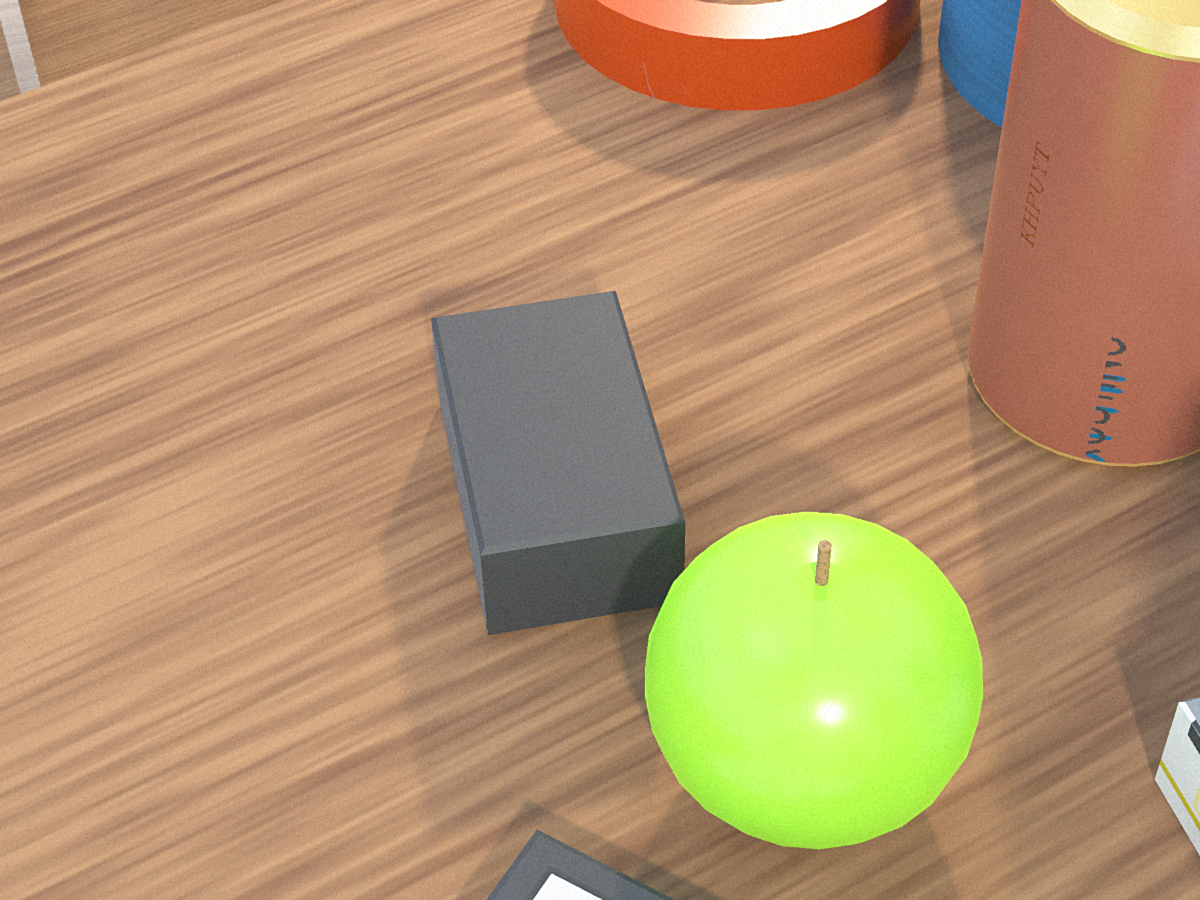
What distance is the block located at x=557, y=462 from the camera at, in centimetres? No need to be exact.
45 cm
Could you estimate how far the point at x=1072, y=423 is from the camera, in centimetres? No need to be exact.
47 cm
Hey, which is nearer the camera, the point at x=907, y=84 or the point at x=494, y=775?
the point at x=494, y=775
closest to cam between the point at x=603, y=55 and the point at x=749, y=541?
the point at x=749, y=541
What's the distance from my viewpoint to the point at x=992, y=639, in centimetres? No need to be exact.
45 cm
